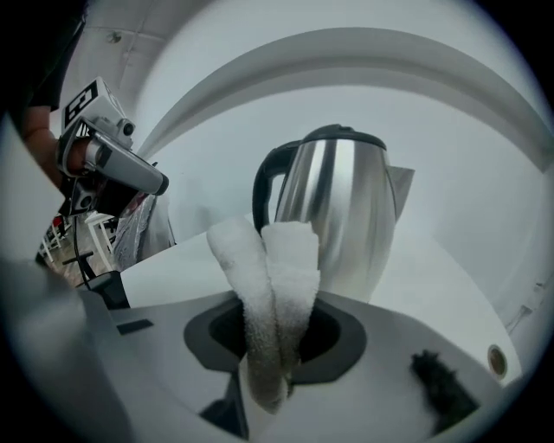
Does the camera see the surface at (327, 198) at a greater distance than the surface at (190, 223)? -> no
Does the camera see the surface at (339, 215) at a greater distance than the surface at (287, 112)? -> no
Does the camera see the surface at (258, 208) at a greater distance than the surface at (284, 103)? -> no
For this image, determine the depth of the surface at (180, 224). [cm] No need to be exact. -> 131 centimetres
